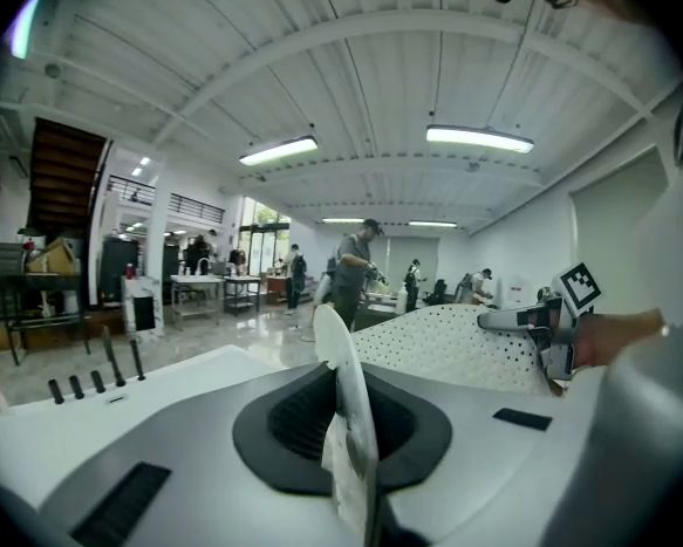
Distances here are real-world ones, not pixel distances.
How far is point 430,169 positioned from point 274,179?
278.5 cm

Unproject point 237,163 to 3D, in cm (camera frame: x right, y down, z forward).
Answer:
(-193.5, -207.6, 270.8)

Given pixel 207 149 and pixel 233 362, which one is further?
pixel 207 149

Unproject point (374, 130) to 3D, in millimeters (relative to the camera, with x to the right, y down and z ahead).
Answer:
(432, -1831, 1899)

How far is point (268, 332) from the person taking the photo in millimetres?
2835

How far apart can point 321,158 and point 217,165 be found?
2086mm

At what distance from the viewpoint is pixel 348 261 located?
1903mm

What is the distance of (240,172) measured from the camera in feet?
10.041

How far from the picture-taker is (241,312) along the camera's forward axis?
3.614 m

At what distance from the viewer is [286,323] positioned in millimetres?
3370

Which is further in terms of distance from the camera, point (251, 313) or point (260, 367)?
point (251, 313)

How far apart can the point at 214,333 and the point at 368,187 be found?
4.006 metres

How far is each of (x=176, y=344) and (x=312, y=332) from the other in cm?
218.5

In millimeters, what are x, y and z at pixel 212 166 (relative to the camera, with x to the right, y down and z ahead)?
(-2473, -2079, 2651)

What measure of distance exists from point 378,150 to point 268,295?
165.30 inches

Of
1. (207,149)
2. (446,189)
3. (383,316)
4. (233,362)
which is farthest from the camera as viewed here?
(446,189)

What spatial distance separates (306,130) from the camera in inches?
78.00

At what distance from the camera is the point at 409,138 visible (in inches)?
76.93

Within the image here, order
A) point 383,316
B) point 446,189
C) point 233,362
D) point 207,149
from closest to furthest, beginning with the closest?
point 233,362, point 383,316, point 207,149, point 446,189

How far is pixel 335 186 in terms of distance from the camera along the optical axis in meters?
3.671

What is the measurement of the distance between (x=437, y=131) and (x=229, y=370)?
8.454 feet

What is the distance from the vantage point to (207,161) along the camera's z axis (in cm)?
250.1

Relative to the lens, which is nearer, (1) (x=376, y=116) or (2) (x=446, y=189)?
(1) (x=376, y=116)
